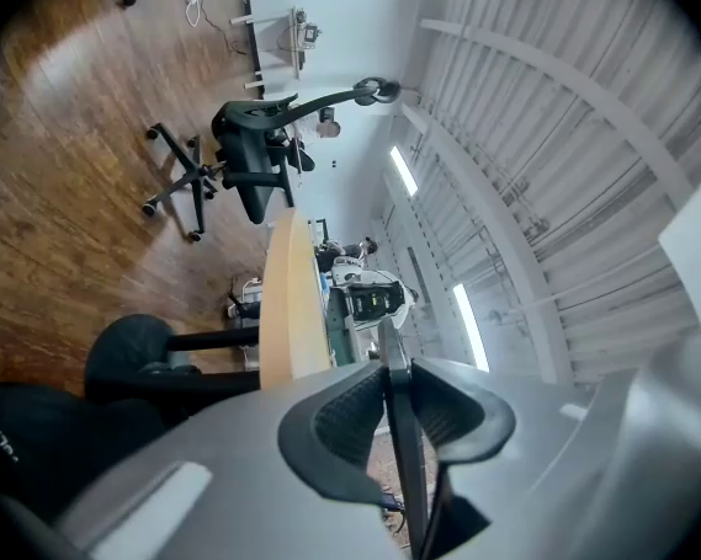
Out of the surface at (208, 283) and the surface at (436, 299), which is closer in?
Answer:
surface at (208, 283)
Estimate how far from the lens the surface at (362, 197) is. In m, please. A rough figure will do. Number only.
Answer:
5.0
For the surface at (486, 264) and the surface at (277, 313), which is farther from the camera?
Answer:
surface at (486, 264)
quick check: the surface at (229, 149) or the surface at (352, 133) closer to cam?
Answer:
surface at (229, 149)
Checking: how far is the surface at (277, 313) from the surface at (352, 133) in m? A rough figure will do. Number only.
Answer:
4.5
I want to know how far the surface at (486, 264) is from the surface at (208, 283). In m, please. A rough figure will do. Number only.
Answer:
3.1
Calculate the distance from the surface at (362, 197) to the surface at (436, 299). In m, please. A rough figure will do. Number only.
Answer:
3.4
